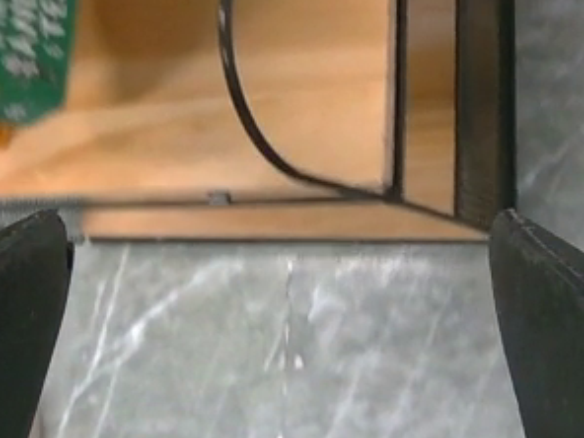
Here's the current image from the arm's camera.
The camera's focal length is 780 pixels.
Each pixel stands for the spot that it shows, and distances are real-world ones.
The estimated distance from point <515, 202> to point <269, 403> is 183 mm.
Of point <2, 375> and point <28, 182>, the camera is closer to point <2, 375>.
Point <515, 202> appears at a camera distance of 399 mm.
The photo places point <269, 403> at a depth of 461 mm.
